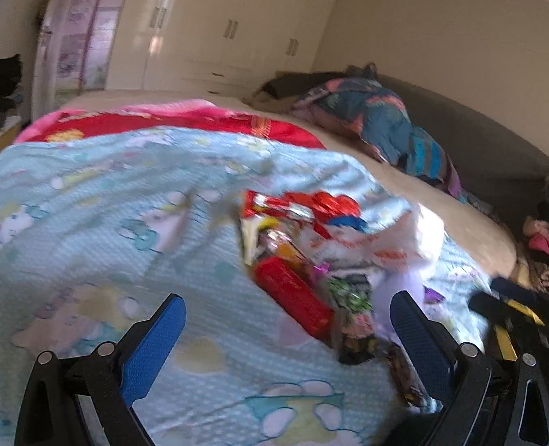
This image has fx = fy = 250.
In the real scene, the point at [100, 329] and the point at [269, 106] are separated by 62.4 in, point to point.
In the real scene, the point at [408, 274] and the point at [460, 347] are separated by 7.3 in, point to point.
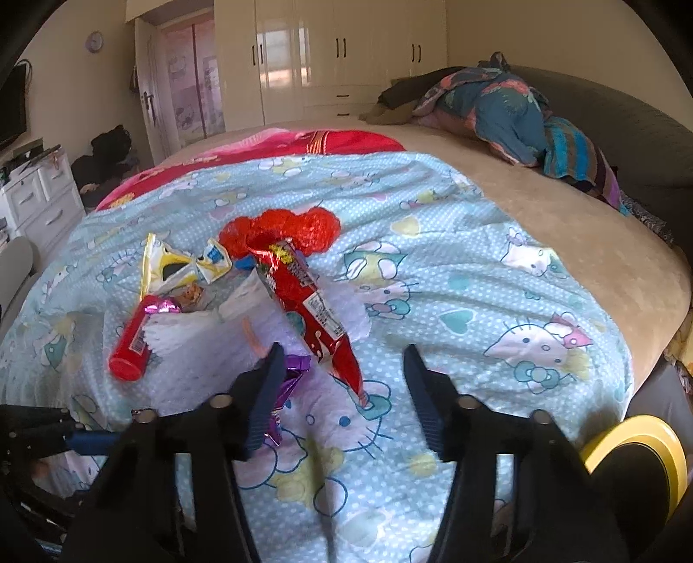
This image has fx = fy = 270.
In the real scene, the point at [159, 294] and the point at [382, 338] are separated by 9.4 in, point to point.
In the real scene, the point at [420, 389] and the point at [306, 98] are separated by 109.6 in, point to point.
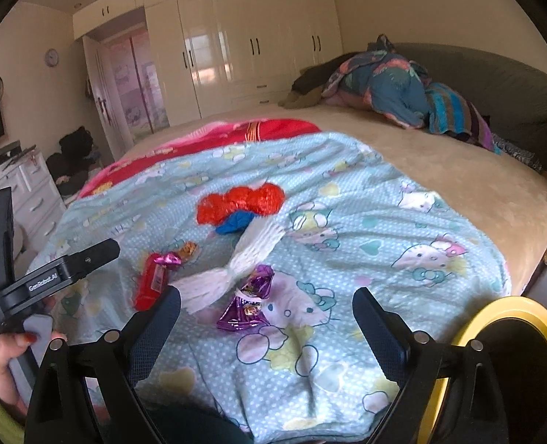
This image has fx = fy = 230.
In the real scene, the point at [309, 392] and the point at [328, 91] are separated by 63.4 in, point to point.
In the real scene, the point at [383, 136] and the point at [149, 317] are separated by 35.4 in, point to point.
